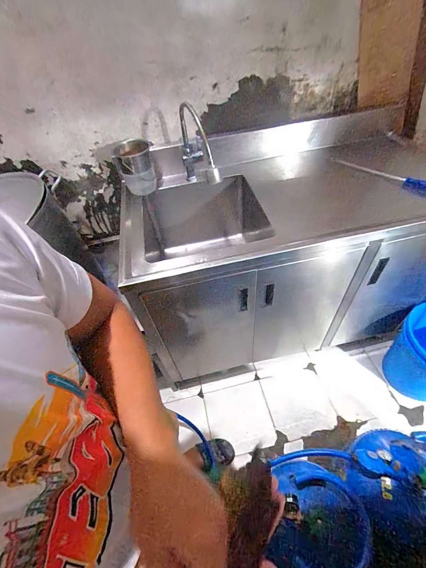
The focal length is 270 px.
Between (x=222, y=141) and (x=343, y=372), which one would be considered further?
(x=343, y=372)

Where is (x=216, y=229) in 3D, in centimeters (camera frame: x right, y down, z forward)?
(1.8, -24.1, 118.5)

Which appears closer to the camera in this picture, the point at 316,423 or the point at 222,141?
the point at 222,141

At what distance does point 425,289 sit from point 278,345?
2.111ft

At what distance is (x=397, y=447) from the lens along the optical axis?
801 mm

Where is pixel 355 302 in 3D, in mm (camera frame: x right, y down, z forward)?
(575, 75, 1079)

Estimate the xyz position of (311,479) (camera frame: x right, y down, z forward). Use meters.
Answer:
(0.278, 0.555, 0.757)

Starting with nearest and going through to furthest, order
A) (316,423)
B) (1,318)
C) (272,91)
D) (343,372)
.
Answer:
(1,318) → (272,91) → (316,423) → (343,372)

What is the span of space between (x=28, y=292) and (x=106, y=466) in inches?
7.58

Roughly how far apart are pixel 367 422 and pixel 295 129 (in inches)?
50.06

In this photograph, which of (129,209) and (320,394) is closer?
(129,209)

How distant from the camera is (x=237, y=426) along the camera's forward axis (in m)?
1.25

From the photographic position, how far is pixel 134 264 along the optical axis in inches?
30.40

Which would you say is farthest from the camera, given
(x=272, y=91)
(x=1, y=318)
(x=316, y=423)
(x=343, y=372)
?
(x=343, y=372)

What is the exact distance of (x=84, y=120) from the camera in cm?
91.8

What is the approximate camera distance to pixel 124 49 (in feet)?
2.81

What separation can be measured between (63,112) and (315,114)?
93.1 centimetres

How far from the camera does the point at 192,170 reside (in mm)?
1020

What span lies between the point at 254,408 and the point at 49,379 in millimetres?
1239

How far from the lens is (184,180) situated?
3.427 feet

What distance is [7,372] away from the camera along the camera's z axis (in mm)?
190

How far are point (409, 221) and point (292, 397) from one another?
932mm

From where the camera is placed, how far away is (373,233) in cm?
73.4
